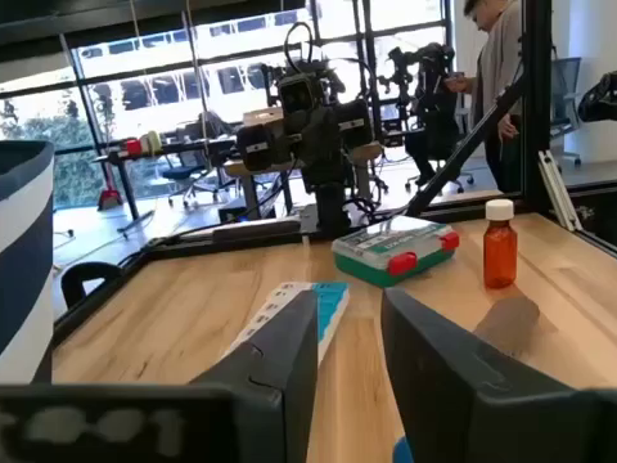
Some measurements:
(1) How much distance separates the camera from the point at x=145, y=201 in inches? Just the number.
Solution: 202.3
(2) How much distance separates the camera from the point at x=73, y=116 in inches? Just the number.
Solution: 177.9
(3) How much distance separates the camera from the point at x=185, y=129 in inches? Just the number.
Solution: 176.2
